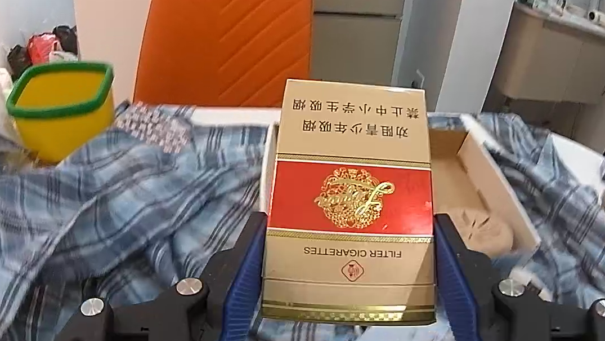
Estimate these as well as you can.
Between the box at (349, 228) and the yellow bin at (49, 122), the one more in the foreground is the box.
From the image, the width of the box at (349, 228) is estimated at 0.051 m.
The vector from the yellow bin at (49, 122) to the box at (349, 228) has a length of 0.357 m.
